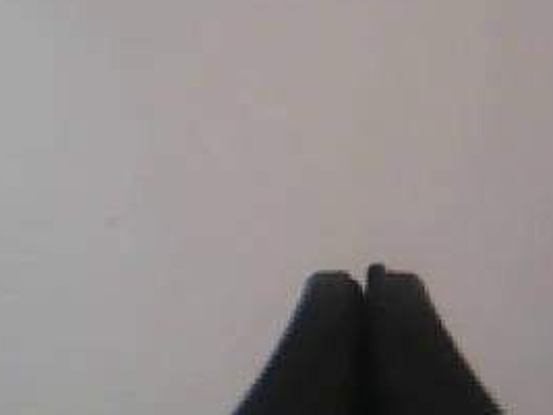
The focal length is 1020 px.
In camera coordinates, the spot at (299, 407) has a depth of 8.8 cm.
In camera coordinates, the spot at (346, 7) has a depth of 34.0 cm.
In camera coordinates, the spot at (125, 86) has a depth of 33.2 cm.
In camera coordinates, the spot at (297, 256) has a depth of 27.8 cm.
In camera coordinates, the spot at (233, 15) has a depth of 34.6 cm.
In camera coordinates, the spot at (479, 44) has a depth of 31.8 cm.
